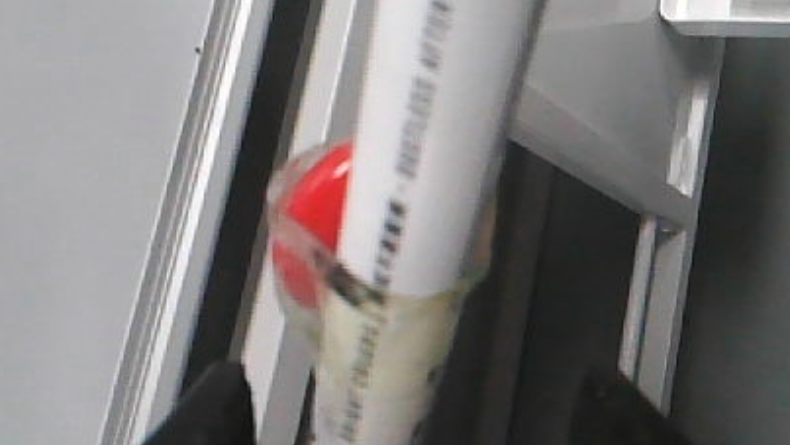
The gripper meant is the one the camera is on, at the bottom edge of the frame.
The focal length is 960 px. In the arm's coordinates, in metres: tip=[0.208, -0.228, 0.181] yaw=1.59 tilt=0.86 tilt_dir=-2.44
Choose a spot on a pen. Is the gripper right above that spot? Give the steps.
Pen: at (442, 98)
Where the gripper would land: (409, 433)
Gap right in the picture ≈ 0.024 m
Gap up in the picture ≈ 0.030 m
Picture right, in the arm's axes = (cos(yaw), sin(yaw)) = (cos(1.59), sin(1.59)) = (-0.019, 1.000)
Picture up, in the arm's axes = (-sin(yaw), cos(yaw)) = (-1.000, -0.019)
Move = gap right · picture right + gap up · picture up = 0.024 · (-0.019, 1.000) + 0.030 · (-1.000, -0.019) = (-0.030, 0.023) m
Goal = tip + move = (0.208, -0.228) + (-0.030, 0.023) = (0.178, -0.205) m
Length of the move = √((-0.030)² + 0.023²) = 0.038 m
Lined up (within 0.02 m)? 0.038 ≥ 0.02, so no
